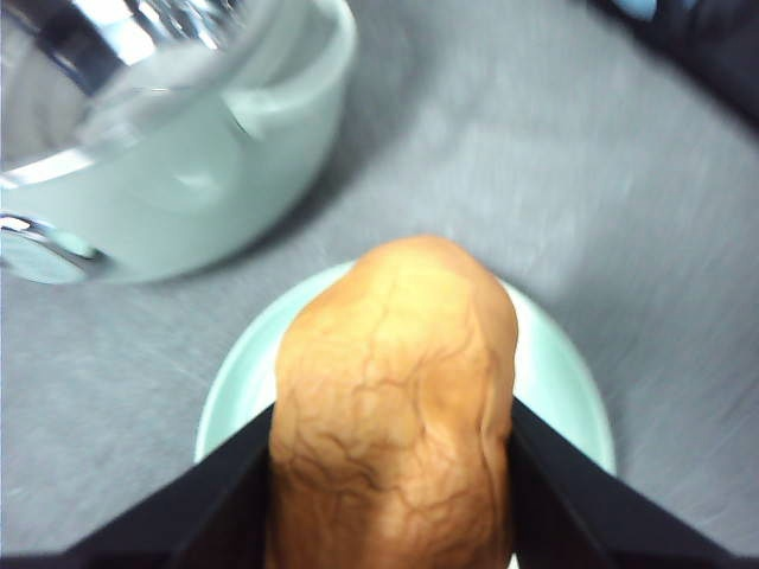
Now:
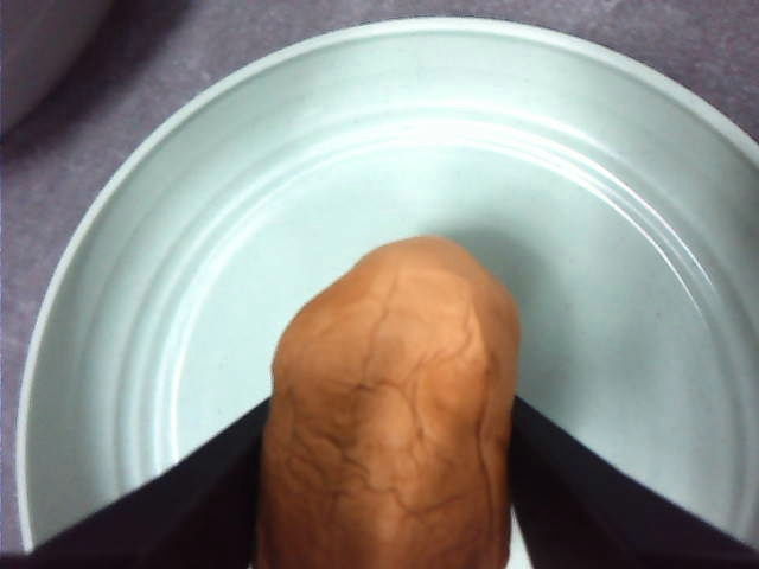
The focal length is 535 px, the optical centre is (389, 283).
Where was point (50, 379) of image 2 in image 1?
[225, 394]
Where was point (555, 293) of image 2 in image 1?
hidden
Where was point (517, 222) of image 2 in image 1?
hidden
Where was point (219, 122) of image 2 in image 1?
hidden
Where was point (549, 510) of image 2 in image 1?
on the gripper
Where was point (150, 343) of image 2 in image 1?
[271, 385]
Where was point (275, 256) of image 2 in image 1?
hidden
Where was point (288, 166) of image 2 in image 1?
hidden
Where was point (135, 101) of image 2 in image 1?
[283, 255]
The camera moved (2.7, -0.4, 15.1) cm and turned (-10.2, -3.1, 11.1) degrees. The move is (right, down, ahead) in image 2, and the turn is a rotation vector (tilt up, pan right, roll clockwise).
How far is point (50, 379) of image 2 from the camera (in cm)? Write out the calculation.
In image 1: (225, 394)
Lens distortion: small
Without the rotation = (225, 394) rotated by (10.2, 3.1, -11.1) degrees = (274, 322)
Parallax in x = 274 − 50 = 224 px
Pixels from centre = 274 − 389 = -115 px
Depth = (focal length × move right − pixels from centre × move ahead) ÷ parallax = (535 × 2.7 − (-115) × 15.1) ÷ 224 = (1444.5 − (-1736.5)) ÷ 224 = 3181 ÷ 224 = 14.2 cm
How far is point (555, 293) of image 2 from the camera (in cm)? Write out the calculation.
In image 1: hidden, so can't triangulate
Depth ≈ 13.8 cm
